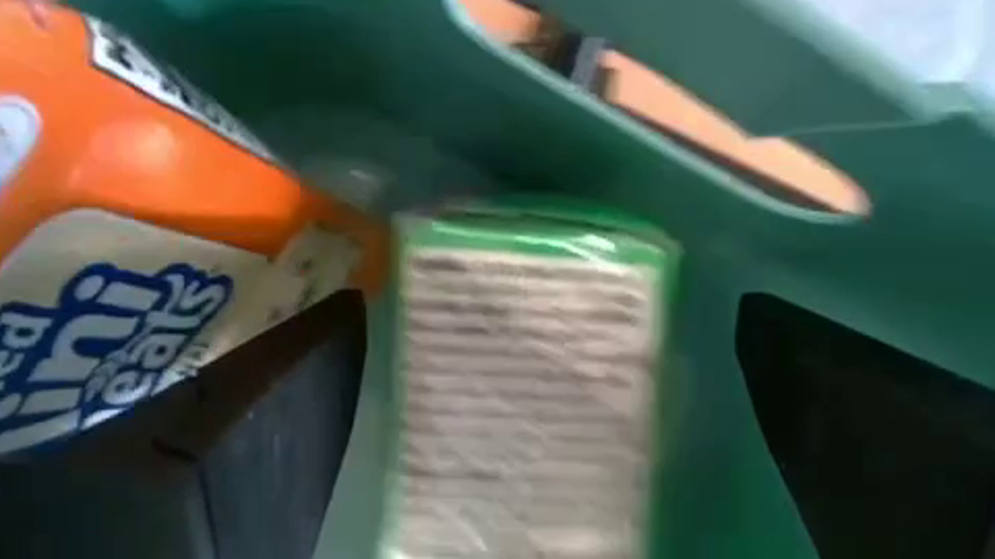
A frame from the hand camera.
Q: Which horizontal and vertical shift centers the end effector on the orange box located at (x=25, y=232)? No need to be exact.
A: 6 cm left and 3 cm up
Q: Find the distance between the green tub located at (x=706, y=69) and the camera. No need to be exact.
A: Around 7 cm
Q: Which way should the end effector shift to line up with the green tub located at (x=706, y=69), left or right?
A: Right
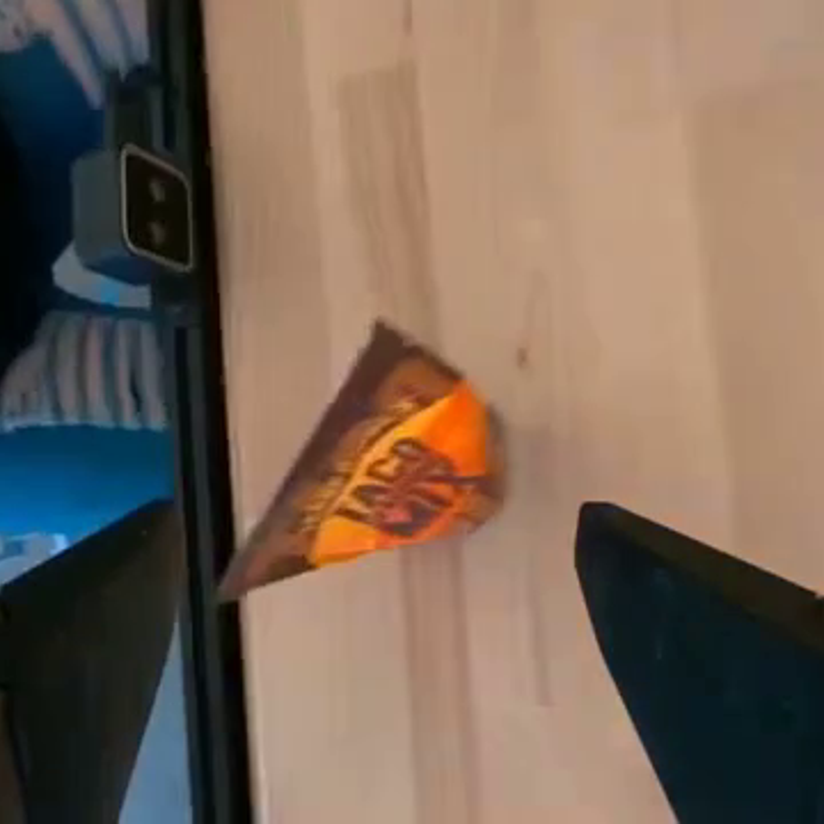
Q: Find the distance between the orange packet located at (x=385, y=477) and the camera. No need to be exact.
A: Around 21 cm
